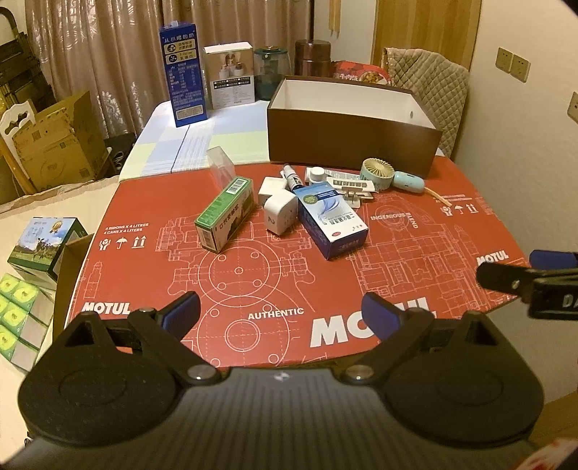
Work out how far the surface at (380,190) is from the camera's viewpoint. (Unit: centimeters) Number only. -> 48.2
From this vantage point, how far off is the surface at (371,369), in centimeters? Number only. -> 6.1
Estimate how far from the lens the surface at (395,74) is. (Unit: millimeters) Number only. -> 772
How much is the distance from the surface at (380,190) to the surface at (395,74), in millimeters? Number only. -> 591
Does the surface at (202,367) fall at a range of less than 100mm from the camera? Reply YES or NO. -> YES
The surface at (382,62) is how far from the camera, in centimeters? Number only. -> 78.6
